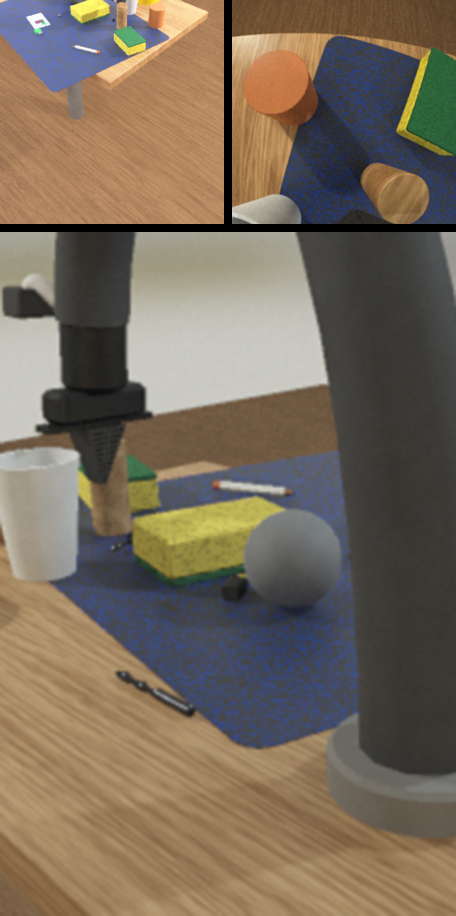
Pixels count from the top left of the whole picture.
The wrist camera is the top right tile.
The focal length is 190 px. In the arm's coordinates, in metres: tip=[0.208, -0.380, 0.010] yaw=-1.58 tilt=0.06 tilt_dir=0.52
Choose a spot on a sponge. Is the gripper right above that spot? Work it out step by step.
Sponge: at (439, 104)
Spot straight below the gripper: (349, 200)
Gap right in the image: about 0.081 m
Gap up in the image: about 0.090 m
Image right, in the arm's axes = (cos(yaw), sin(yaw)) = (cos(-1.58), sin(-1.58)) = (-0.009, -1.000)
Image up, in the arm's axes = (-sin(yaw), cos(yaw)) = (1.000, -0.009)
Move = gap right * image right + gap up * image up = 0.081 * (-0.009, -1.000) + 0.090 * (1.000, -0.009) = (0.089, -0.082) m
New position = tip + move = (0.208, -0.380) + (0.089, -0.082) = (0.297, -0.462) m
Distance to move = sqrt(0.089^2 + (-0.082)^2) = 0.121 m
Lined up (within 0.02 m)? 0.121 >= 0.02, so no
